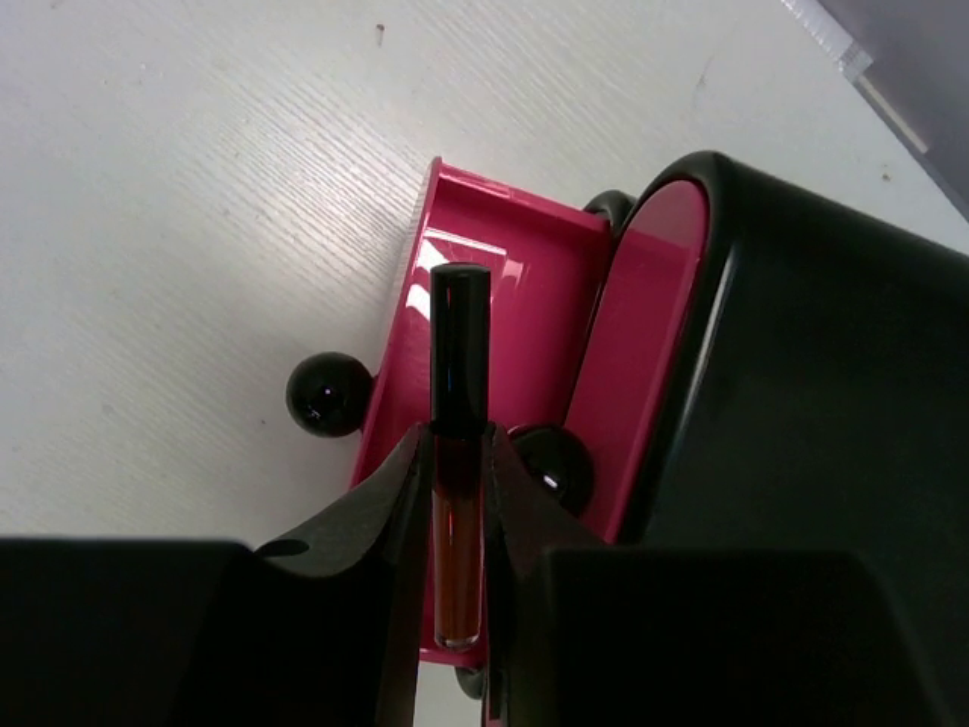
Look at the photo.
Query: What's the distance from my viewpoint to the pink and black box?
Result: 13.7 centimetres
